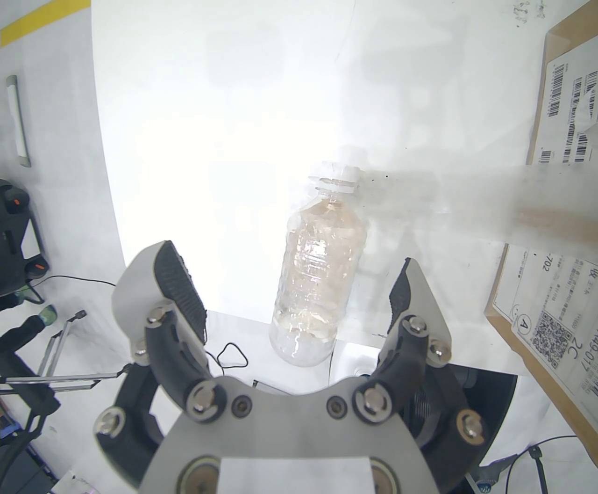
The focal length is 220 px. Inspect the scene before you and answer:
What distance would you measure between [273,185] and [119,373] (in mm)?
1788

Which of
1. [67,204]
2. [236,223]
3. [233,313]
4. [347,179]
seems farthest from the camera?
[67,204]

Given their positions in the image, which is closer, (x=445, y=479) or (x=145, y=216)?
(x=445, y=479)

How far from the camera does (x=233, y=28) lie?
0.183 m

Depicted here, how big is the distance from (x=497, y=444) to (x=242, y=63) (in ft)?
3.338

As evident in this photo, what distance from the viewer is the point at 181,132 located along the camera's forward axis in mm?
227

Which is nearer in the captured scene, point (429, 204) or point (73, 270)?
point (429, 204)

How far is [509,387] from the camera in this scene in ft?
1.672

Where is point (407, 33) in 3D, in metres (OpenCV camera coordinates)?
(0.089, -0.164, 0.156)

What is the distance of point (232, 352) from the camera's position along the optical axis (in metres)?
1.151

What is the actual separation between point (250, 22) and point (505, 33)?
200 millimetres

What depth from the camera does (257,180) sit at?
8.81 inches

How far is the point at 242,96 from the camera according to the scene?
0.201 metres

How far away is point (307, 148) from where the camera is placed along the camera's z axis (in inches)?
7.94

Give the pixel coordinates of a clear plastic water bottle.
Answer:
[322, 277]

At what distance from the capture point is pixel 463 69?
6.06 inches

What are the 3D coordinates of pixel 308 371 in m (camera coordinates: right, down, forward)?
(0.085, 0.589, 1.067)

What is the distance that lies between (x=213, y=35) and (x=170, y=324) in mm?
246
